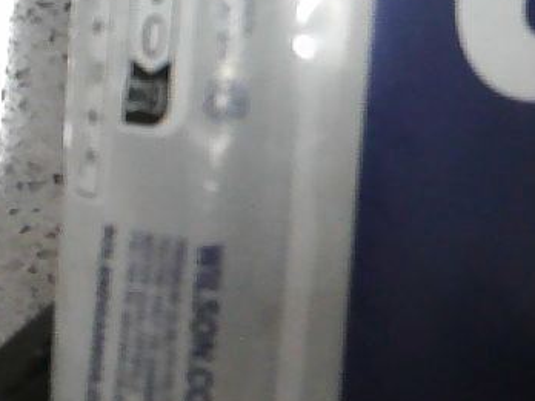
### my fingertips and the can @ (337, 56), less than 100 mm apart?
Yes

